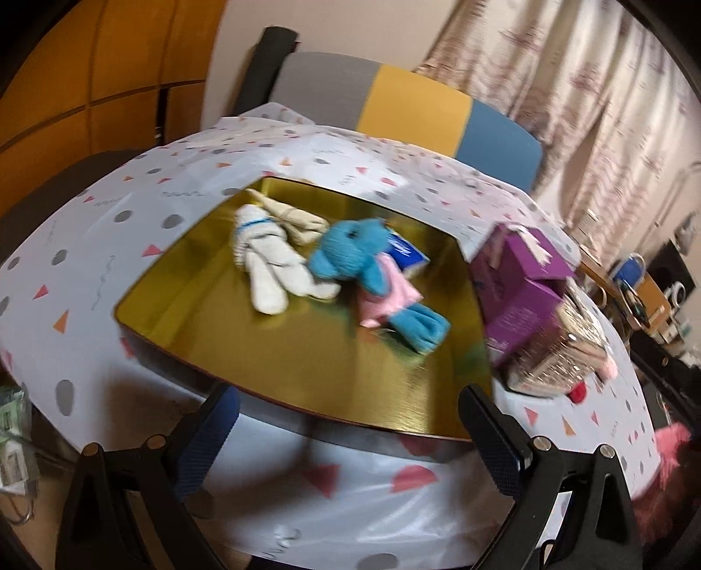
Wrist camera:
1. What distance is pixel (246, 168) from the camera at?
Around 421mm.
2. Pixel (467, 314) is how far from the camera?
Around 254mm.
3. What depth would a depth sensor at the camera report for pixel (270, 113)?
Around 813mm.
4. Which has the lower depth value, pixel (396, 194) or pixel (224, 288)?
Pixel (224, 288).
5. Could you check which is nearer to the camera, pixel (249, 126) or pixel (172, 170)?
Pixel (172, 170).
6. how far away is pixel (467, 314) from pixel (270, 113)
Around 1025mm.
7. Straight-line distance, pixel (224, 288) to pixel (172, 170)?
Around 347mm.
